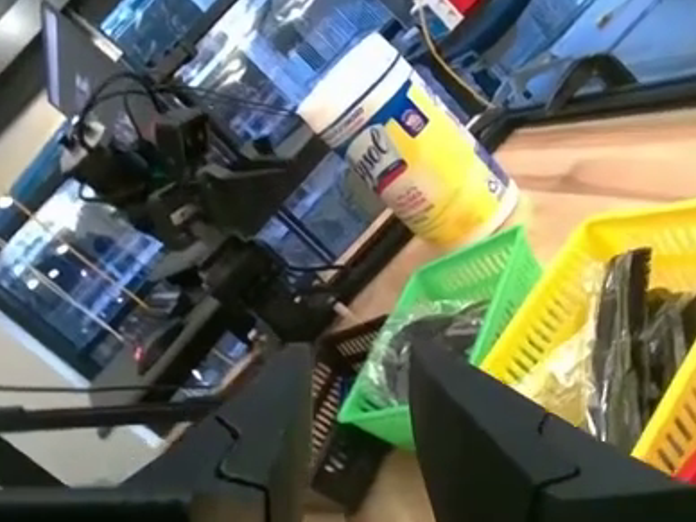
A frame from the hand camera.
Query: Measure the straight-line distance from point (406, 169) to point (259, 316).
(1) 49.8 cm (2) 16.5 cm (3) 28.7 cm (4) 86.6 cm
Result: (3)
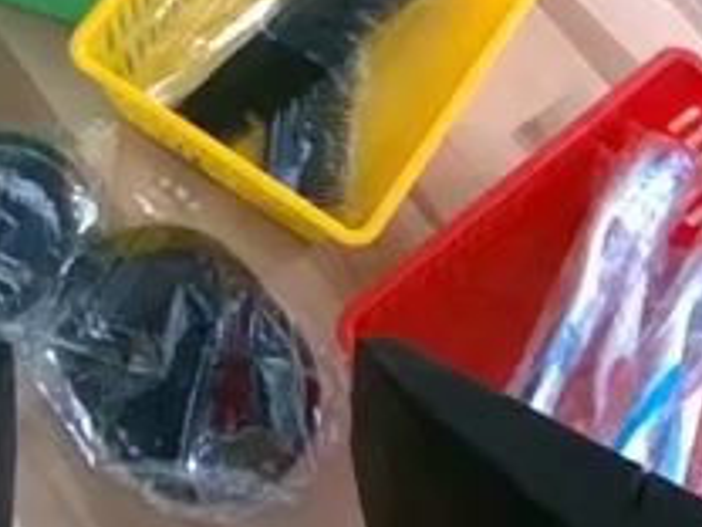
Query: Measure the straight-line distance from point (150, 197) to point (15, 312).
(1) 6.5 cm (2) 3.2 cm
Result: (1)
